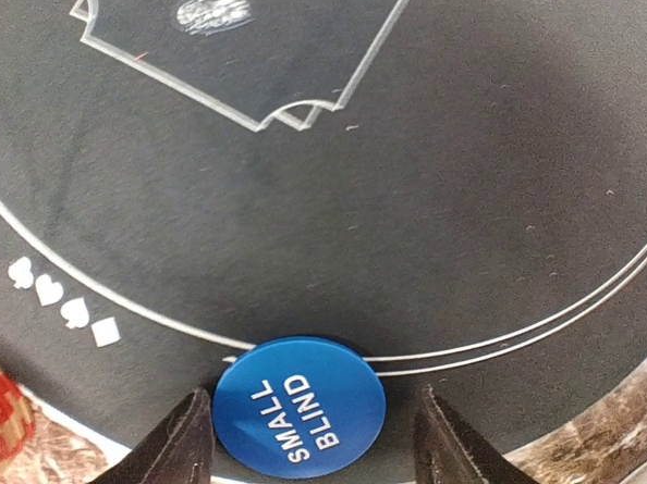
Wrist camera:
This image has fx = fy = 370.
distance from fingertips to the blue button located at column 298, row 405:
11 millimetres
